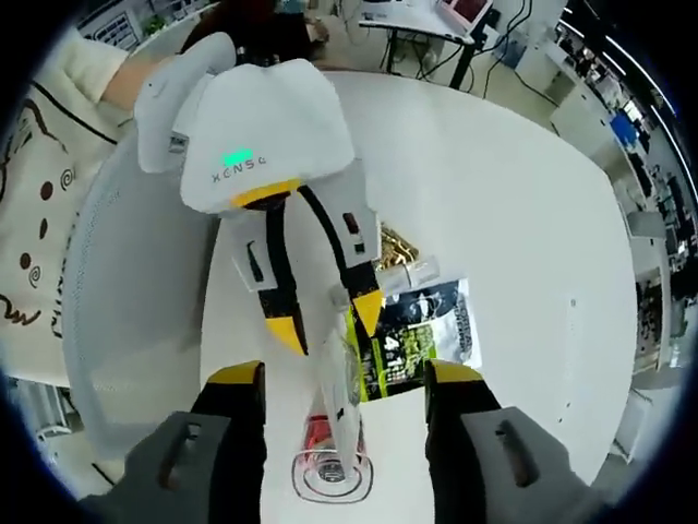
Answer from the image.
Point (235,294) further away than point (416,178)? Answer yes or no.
no
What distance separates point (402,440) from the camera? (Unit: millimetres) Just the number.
214
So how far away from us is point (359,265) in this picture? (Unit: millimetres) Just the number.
149
